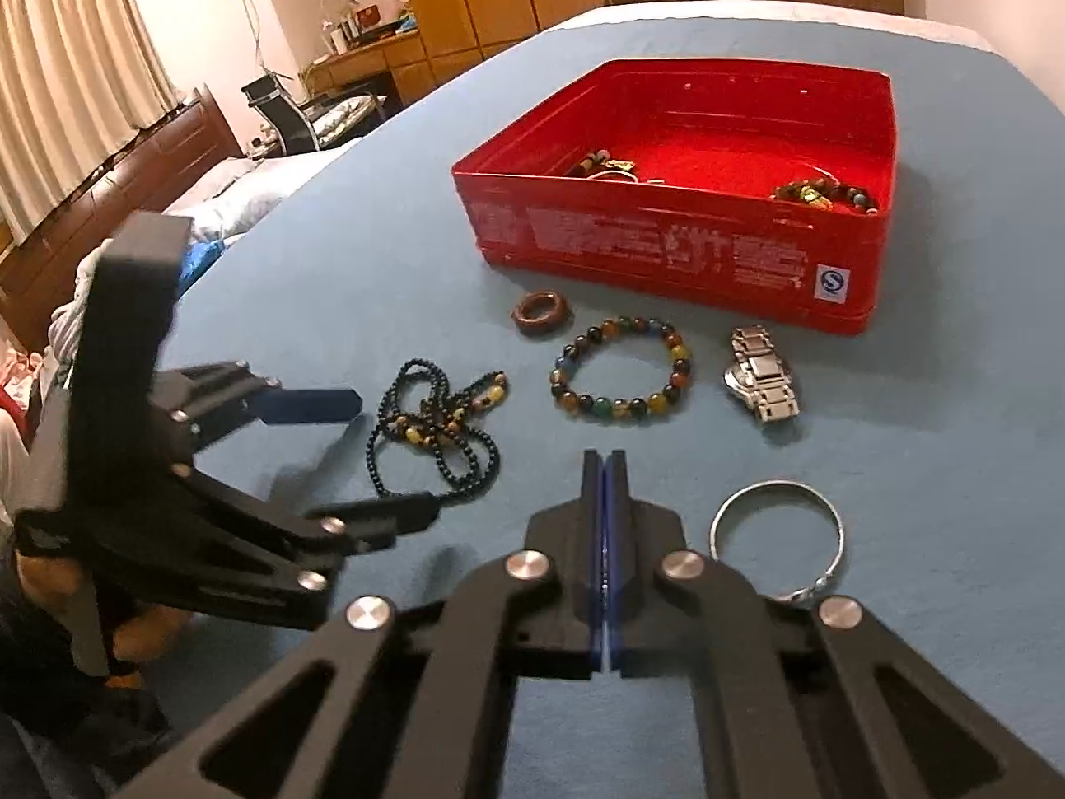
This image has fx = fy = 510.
<question>Which way should the silver watch slide to get closer to the centre of the photo, right or left?</question>
<answer>Left</answer>
<question>Which direction, right or left, would you tug the silver watch to get it nearer the middle of the image?</question>
<answer>Left</answer>
